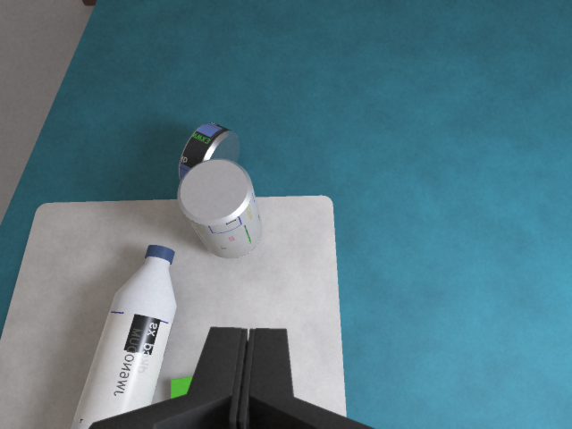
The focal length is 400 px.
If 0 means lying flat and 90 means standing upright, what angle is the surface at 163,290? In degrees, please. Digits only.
58
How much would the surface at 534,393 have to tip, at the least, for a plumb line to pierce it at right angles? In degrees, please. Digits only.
0
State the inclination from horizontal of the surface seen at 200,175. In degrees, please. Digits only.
0
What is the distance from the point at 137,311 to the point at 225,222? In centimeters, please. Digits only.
12
